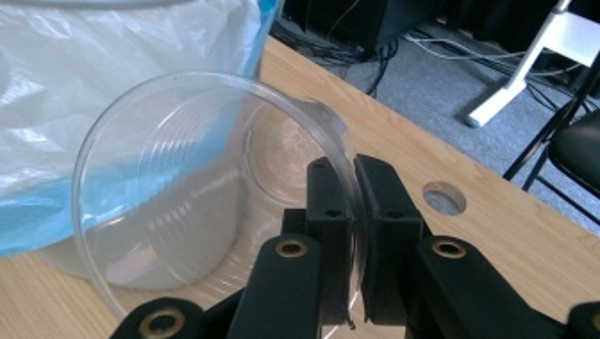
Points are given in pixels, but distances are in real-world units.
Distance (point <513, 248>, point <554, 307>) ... 6 cm
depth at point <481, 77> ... 181 cm
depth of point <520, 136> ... 153 cm
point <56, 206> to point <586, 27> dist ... 179 cm
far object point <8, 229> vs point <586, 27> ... Point <586, 27>
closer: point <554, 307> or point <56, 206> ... Point <56, 206>
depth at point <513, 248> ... 39 cm
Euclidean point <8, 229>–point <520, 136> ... 171 cm
